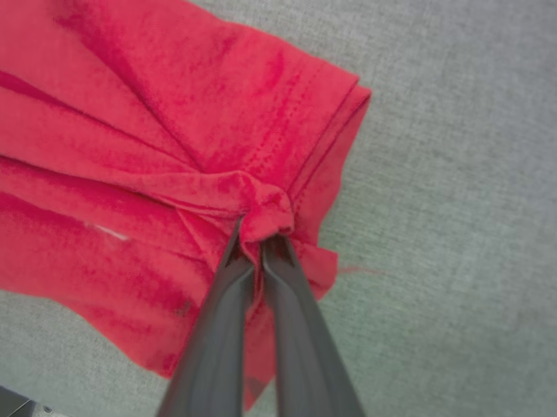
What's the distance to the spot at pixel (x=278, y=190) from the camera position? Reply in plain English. In camera coordinates, the spot at pixel (x=278, y=190) has a depth of 9.7cm.
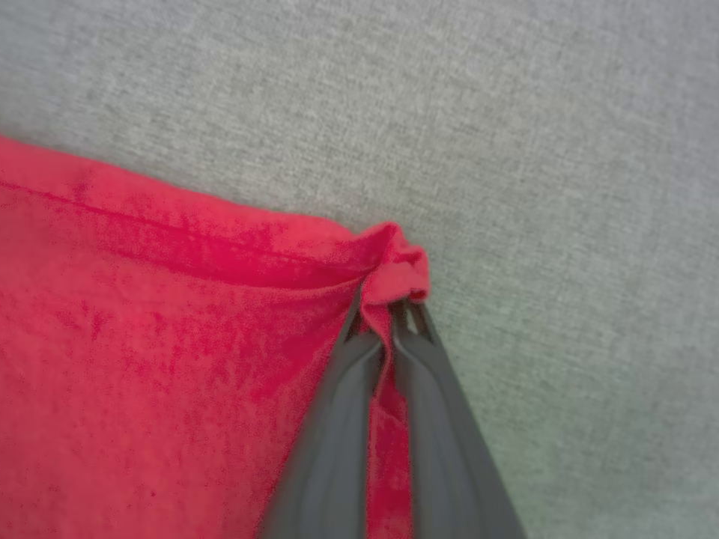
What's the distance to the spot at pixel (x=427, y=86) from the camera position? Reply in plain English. In camera coordinates, the spot at pixel (x=427, y=86) has a depth of 10.1cm.
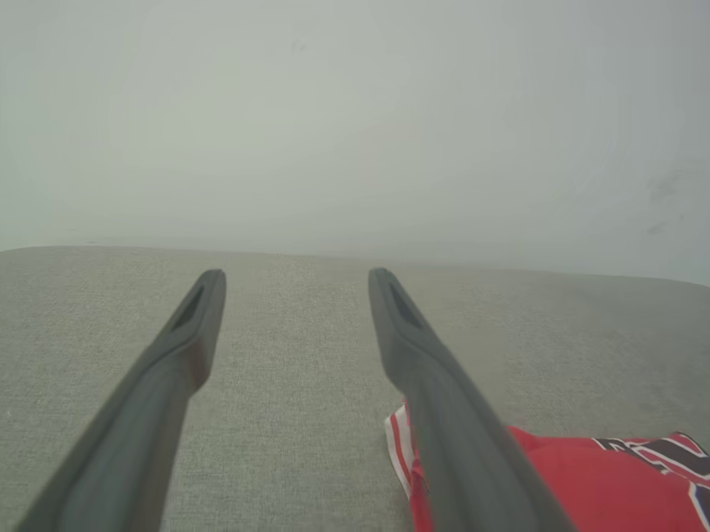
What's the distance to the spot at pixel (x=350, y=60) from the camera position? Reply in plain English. In camera coordinates, the spot at pixel (x=350, y=60) has a depth of 53.0cm.
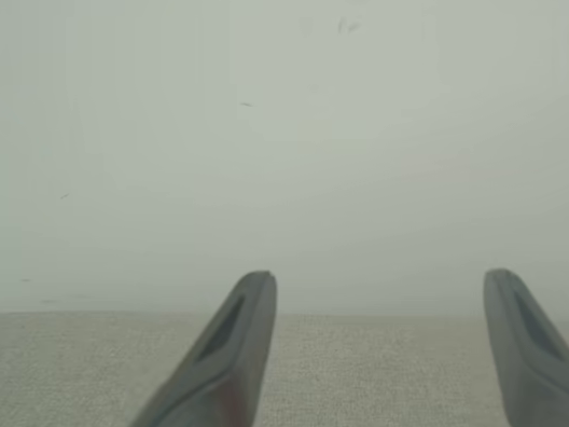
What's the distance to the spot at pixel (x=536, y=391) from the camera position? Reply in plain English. In camera coordinates, the spot at pixel (x=536, y=391) has a depth of 7.0cm.
